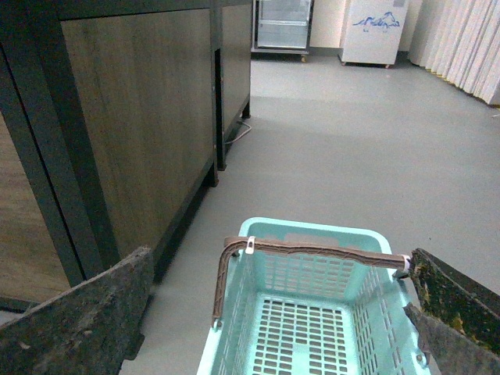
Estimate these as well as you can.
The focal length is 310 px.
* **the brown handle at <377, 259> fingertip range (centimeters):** 33.8
